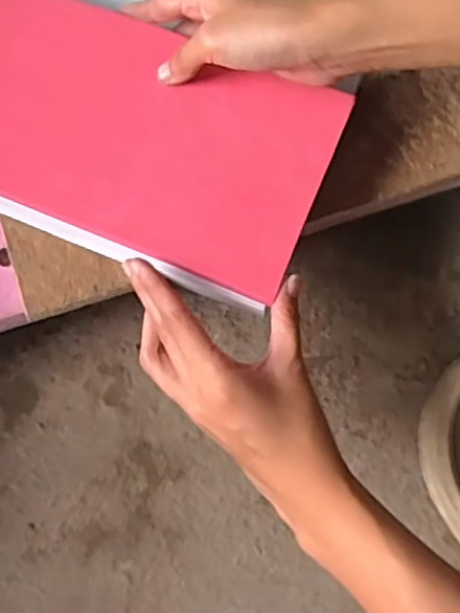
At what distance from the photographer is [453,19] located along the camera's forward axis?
1.011 ft

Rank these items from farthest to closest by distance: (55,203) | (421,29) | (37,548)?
(37,548), (55,203), (421,29)

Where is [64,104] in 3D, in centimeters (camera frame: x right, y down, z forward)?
(-10.1, -12.3, 39.7)

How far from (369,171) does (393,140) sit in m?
0.027

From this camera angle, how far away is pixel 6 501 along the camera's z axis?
45.5cm

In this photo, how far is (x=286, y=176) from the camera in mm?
393

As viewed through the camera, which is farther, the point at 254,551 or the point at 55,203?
the point at 254,551

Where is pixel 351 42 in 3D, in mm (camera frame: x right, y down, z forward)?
(61, -132, 329)

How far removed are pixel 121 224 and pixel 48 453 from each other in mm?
173

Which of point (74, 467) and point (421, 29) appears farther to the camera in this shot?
point (74, 467)

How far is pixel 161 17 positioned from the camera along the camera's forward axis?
1.280 ft

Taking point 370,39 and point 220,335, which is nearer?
point 370,39

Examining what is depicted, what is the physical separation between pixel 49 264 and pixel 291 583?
0.836ft

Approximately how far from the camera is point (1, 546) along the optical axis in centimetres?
45.0

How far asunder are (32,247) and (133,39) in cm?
14.1

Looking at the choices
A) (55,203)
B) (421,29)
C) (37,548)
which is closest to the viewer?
(421,29)

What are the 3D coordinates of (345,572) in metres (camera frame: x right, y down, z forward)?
(0.055, 0.125, 0.348)

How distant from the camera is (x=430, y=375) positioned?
0.495 meters

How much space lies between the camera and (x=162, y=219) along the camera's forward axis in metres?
0.386

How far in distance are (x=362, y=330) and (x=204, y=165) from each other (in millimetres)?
181

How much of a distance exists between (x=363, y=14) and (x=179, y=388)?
219 mm

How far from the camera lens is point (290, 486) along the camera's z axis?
14.07 inches

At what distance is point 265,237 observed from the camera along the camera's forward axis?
388mm
